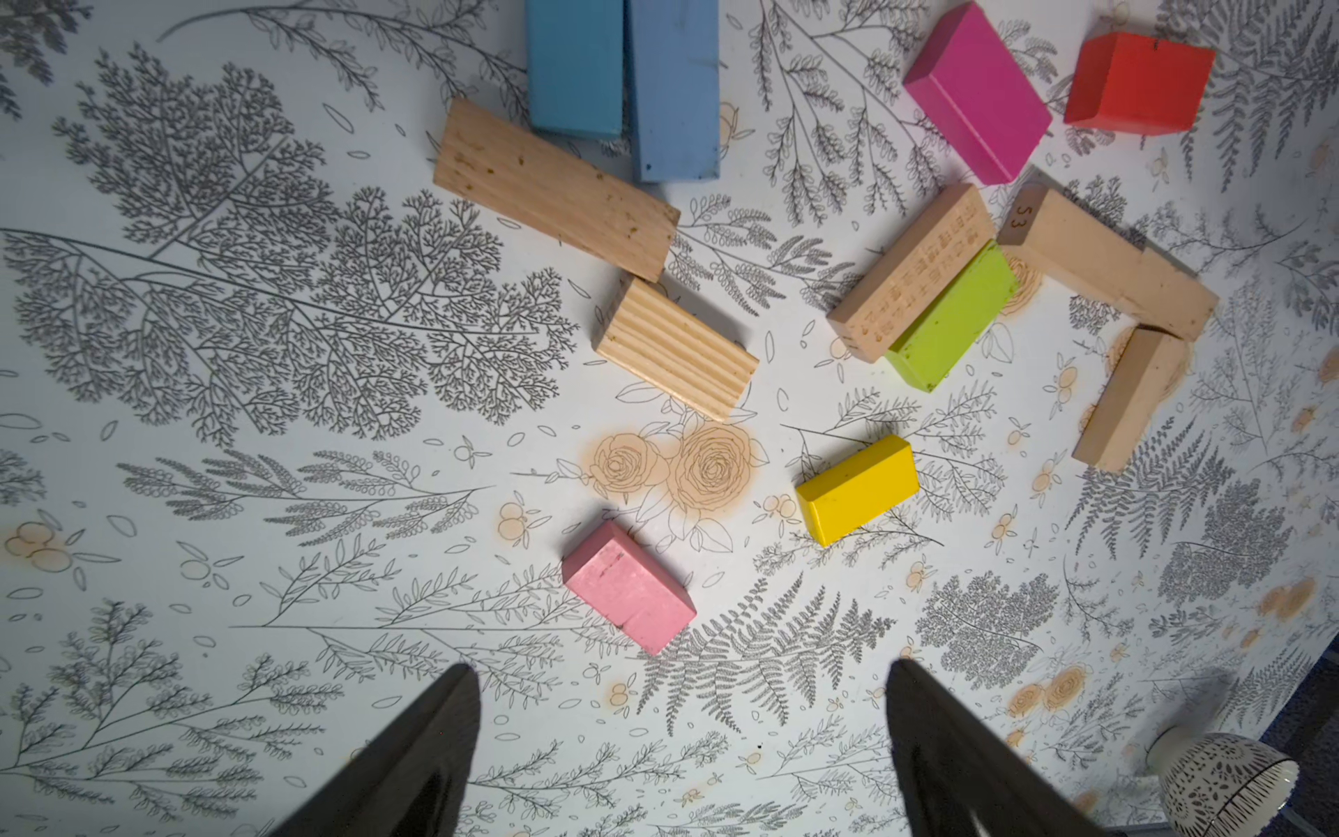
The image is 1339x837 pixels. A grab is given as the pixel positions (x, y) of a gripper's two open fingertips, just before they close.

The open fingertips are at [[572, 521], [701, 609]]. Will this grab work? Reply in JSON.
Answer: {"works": true}

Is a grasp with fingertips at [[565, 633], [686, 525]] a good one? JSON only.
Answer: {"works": true}

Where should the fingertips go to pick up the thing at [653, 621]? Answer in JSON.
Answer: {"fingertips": [[587, 621], [672, 543]]}

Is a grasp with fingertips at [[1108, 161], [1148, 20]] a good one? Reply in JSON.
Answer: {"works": true}

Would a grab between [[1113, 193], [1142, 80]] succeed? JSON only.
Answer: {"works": false, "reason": "finger_hits_object"}

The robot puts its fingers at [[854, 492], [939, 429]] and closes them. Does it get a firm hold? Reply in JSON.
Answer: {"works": false, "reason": "finger_hits_object"}

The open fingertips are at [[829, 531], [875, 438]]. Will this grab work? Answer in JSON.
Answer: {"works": false, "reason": "finger_hits_object"}

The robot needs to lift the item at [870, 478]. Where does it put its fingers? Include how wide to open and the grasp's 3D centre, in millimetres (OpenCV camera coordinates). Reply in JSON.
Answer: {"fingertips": [[826, 432], [883, 528]], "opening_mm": 70, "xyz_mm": [90, 32, 236]}

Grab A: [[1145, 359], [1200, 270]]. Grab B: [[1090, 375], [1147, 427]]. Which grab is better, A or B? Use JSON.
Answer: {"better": "B", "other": "finger_hits_object"}

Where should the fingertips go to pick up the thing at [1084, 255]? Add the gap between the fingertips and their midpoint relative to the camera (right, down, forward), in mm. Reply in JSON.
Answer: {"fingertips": [[1082, 324], [1134, 222]], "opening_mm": 50, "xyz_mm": [221, -68, 241]}

